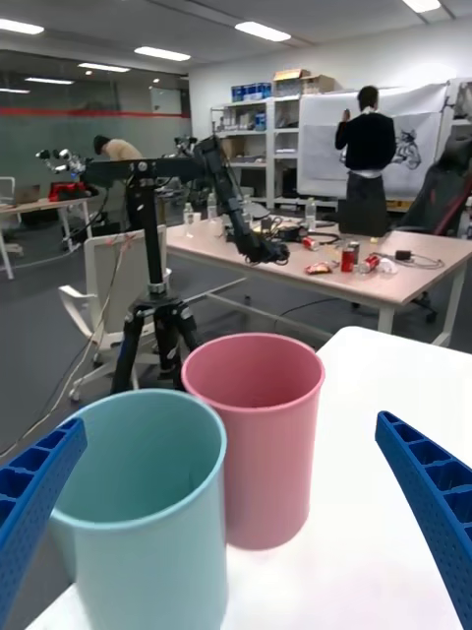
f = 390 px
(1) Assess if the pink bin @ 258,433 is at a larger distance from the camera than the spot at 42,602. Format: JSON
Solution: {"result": false}
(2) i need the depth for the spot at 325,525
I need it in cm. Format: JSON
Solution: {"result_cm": 50.3}
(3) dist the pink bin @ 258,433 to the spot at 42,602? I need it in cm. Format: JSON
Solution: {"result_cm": 144.8}
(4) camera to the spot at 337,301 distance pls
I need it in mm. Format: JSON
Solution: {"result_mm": 3336}
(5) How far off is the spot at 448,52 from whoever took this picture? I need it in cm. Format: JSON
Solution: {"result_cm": 545.9}
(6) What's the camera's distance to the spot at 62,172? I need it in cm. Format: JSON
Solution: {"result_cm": 540.0}
